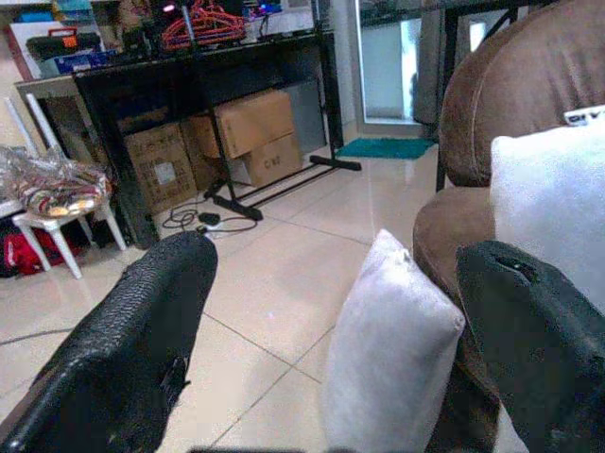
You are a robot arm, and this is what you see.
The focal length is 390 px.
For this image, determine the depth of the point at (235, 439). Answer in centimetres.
78.8 cm or so.
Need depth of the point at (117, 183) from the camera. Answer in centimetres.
Somewhere near 147.0 cm.
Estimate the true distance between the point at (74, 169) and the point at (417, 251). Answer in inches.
About 49.5 in, straight-line.
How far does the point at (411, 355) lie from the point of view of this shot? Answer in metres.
It's about 0.505 m away.
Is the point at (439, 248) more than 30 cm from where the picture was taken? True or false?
True.
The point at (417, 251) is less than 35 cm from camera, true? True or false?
False.
